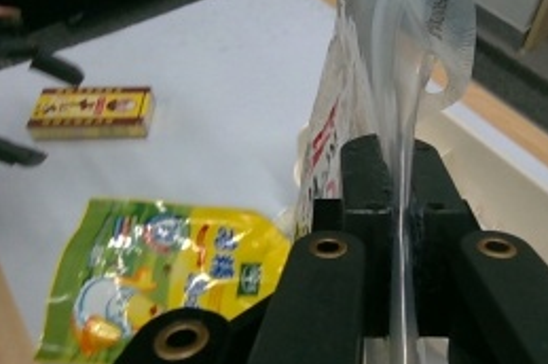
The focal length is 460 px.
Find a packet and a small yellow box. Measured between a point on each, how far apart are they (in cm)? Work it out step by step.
Packet: pixel (159, 255), depth ≈ 40.2 cm
Small yellow box: pixel (79, 113), depth ≈ 50.0 cm
Difference across the image ≈ 18.3 cm
Depth difference = 50.0 − 40.2 = 9.8 cm
Total distance = √(difference across the image² + depth difference²) = √(18.3² + 9.8²) = 20.8 cm
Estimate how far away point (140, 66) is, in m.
0.59
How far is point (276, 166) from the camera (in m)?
0.50
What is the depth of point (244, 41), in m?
0.63
